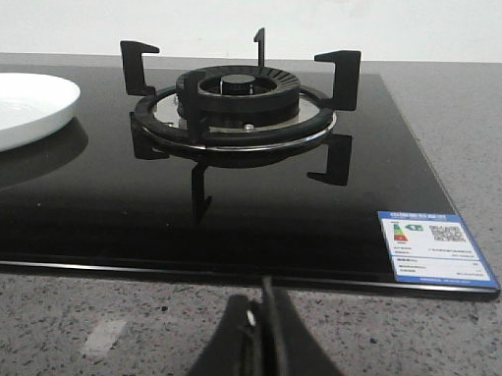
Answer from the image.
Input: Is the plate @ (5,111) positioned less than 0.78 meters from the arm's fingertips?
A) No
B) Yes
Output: B
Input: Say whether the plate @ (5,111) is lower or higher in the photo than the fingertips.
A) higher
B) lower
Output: A
